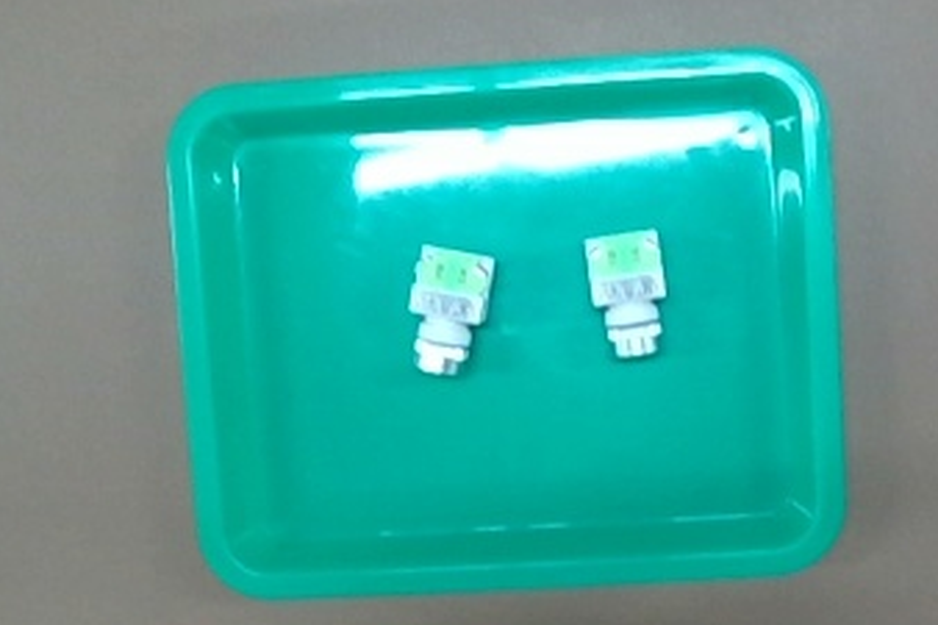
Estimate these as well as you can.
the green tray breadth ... 332 millimetres
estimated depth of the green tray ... 575 millimetres
